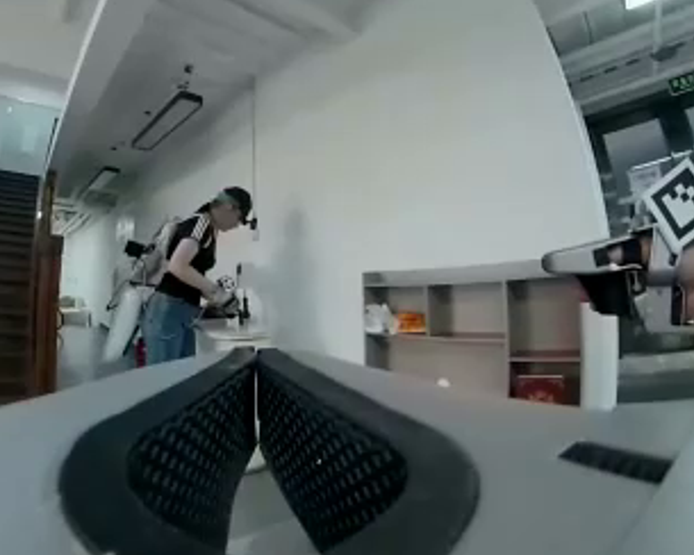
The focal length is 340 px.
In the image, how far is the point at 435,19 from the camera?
4.655 feet

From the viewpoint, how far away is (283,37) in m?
1.908

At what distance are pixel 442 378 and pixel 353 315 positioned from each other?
547 mm

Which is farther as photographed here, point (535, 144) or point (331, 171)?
point (331, 171)

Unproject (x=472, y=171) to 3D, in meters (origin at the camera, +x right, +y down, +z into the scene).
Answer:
(0.543, -0.422, 1.427)

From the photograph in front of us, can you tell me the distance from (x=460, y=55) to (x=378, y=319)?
1253 mm

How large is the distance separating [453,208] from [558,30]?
1894mm

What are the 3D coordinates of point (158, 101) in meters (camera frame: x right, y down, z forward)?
(-1.637, -1.523, 2.431)

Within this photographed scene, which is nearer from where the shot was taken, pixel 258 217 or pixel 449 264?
pixel 449 264

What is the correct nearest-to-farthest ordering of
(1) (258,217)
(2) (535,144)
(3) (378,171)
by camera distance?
(2) (535,144) → (3) (378,171) → (1) (258,217)

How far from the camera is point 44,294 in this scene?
1950 mm

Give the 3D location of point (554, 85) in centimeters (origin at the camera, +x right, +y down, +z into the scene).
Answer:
(85.2, -68.1, 117.2)

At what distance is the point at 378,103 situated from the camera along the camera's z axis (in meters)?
1.681

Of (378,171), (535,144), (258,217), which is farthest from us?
(258,217)

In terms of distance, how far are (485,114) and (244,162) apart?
1.795m

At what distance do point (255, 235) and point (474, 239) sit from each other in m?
1.502

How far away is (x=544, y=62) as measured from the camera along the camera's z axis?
117.3 centimetres

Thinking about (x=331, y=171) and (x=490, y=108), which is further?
(x=331, y=171)

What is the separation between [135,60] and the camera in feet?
5.996

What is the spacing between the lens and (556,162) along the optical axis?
3.995 ft

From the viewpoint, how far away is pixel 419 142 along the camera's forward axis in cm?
156.5

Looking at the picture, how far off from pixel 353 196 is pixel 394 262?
0.425 metres

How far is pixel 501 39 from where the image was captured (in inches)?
49.48
